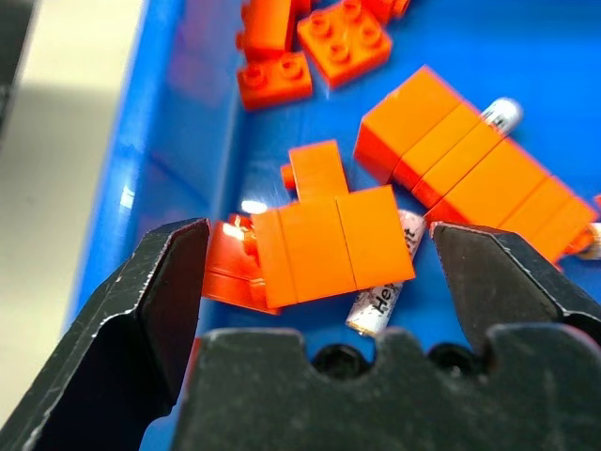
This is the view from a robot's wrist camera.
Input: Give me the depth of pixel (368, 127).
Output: ~12.3 centimetres
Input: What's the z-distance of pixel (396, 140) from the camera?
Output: ~12.1 centimetres
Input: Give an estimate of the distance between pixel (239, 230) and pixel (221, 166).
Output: ~2.8 centimetres
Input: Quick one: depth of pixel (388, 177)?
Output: ~13.5 centimetres
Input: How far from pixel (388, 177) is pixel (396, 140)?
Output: ~1.7 centimetres
